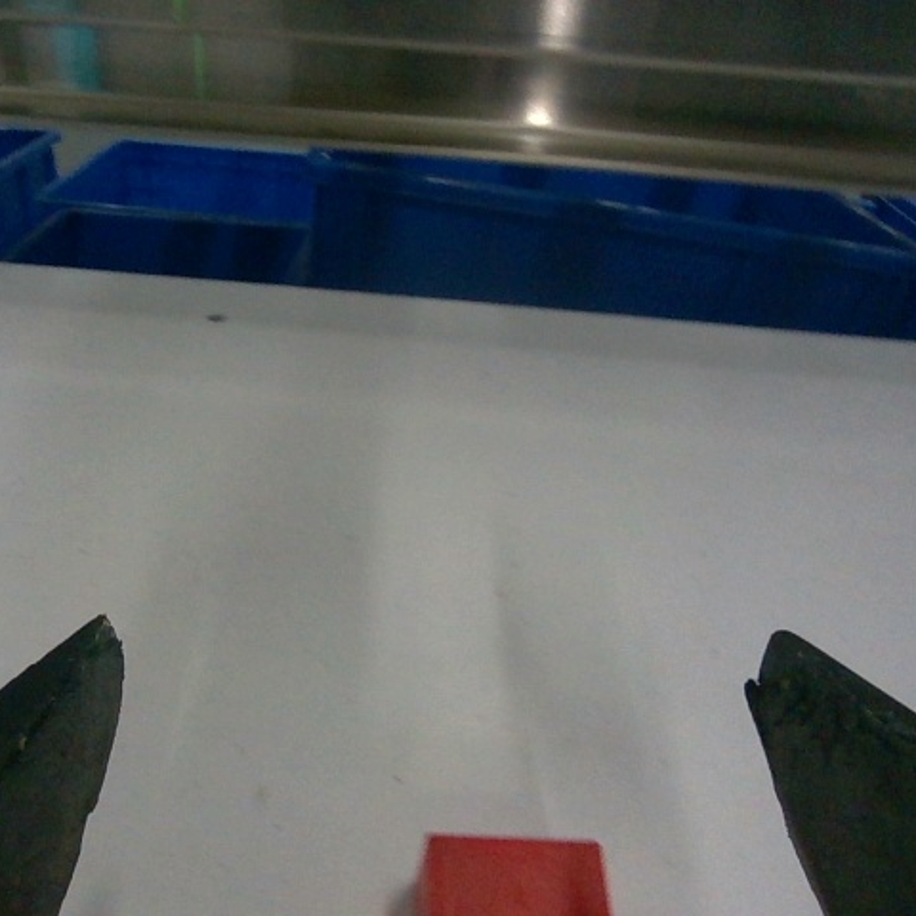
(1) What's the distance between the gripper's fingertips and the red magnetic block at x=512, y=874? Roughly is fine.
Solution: Estimated at 6cm.
